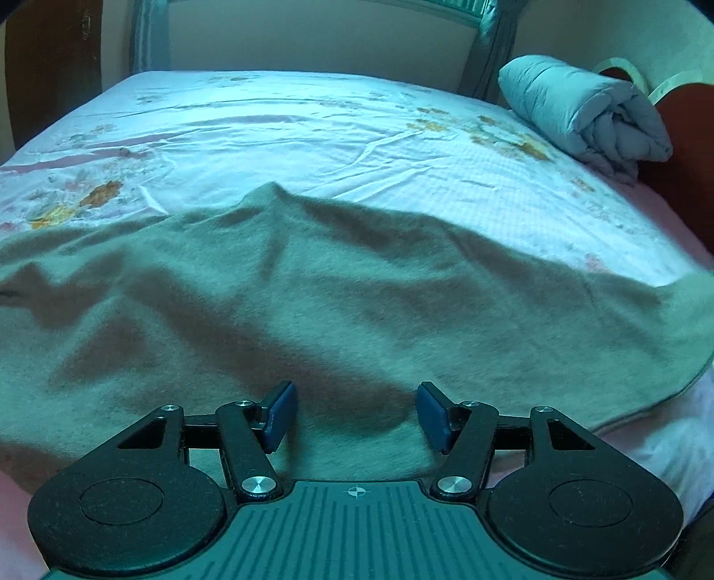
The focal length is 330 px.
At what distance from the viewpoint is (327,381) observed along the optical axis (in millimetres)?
169

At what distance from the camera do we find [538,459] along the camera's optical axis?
0.210 ft

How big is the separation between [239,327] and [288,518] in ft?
0.443

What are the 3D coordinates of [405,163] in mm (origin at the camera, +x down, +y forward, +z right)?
(-201, 431, 68)

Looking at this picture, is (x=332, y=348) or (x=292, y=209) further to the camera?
(x=292, y=209)

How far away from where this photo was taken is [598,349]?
0.776 ft

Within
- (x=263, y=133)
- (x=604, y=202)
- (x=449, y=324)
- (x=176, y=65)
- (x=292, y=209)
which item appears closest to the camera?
(x=449, y=324)

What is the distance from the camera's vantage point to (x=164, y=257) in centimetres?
19.4

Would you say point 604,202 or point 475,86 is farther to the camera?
point 475,86

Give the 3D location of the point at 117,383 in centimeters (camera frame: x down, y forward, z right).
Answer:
(4.0, 14.4, -12.9)

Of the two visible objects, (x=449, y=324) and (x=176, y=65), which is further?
(x=176, y=65)

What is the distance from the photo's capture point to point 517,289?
0.830 ft

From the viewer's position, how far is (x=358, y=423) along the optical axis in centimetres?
16.0

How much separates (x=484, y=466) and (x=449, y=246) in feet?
0.687

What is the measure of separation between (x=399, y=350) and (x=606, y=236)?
47.4 centimetres

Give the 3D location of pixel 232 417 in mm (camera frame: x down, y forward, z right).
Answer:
(33, 92, -37)

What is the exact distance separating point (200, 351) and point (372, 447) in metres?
0.104

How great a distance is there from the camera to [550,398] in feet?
0.633

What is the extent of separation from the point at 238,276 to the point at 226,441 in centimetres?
13.8

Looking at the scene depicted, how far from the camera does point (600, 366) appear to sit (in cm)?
22.3

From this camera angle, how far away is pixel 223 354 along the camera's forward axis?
0.553 feet

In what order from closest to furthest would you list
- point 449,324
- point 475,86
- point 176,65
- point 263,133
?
point 449,324 → point 263,133 → point 176,65 → point 475,86

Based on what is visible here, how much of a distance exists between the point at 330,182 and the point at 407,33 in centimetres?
153.5
